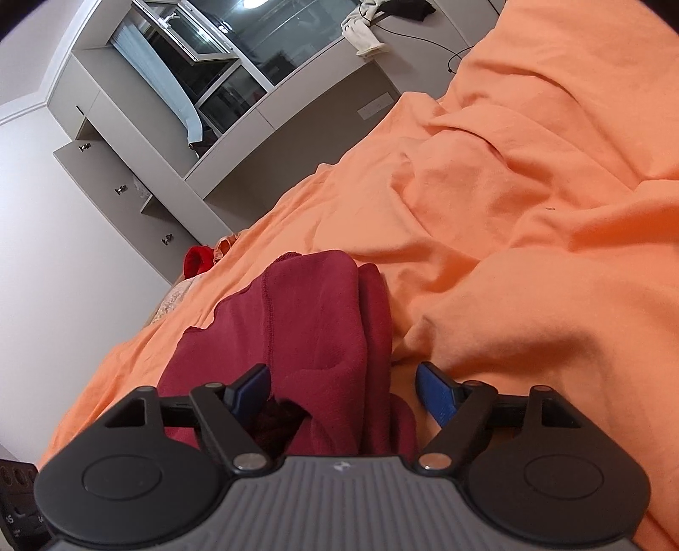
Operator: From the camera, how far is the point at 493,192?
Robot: Around 0.21 meters.
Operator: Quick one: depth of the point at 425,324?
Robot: Around 0.17 meters.
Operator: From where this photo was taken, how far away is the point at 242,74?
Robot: Around 2.03 meters.
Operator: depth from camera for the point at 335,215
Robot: Around 0.38 meters.
